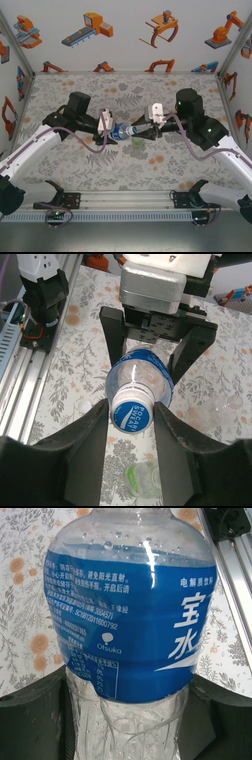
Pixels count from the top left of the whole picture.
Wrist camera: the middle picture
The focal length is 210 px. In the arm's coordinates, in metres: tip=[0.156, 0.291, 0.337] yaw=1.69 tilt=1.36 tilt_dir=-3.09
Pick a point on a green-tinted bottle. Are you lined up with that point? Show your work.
Green-tinted bottle: pixel (145, 482)
Spot straight below the gripper: (131, 405)
Error right in the picture: about 0.084 m
Error up in the picture: about -0.046 m
Picture right, in the arm's axes = (cos(yaw), sin(yaw)) = (cos(1.69), sin(1.69)) = (-0.119, 0.993)
Picture up, in the arm's axes = (-sin(yaw), cos(yaw)) = (-0.993, -0.119)
Move = error right * picture right + error up * picture up = 0.084 * (-0.119, 0.993) + (-0.046) * (-0.993, -0.119) = (0.036, 0.089) m
Goal = tip + move = (0.156, 0.291) + (0.036, 0.089) = (0.192, 0.380) m
Distance to move = sqrt(0.036^2 + 0.089^2) = 0.096 m
Lined up (within 0.02 m)? 0.096 >= 0.02, so no
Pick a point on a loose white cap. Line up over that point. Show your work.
Loose white cap: pixel (84, 406)
Spot straight below the gripper: (131, 405)
Error right in the picture: about -0.017 m
Error up in the picture: about 0.111 m
Picture right, in the arm's axes = (cos(yaw), sin(yaw)) = (cos(1.69), sin(1.69)) = (-0.119, 0.993)
Picture up, in the arm's axes = (-sin(yaw), cos(yaw)) = (-0.993, -0.119)
Move = error right * picture right + error up * picture up = -0.017 * (-0.119, 0.993) + 0.111 * (-0.993, -0.119) = (-0.108, -0.030) m
Goal = tip + move = (0.156, 0.291) + (-0.108, -0.030) = (0.048, 0.261) m
Distance to move = sqrt((-0.108)^2 + (-0.030)^2) = 0.112 m
Lined up before moving (within 0.02 m)? 0.112 >= 0.02, so no
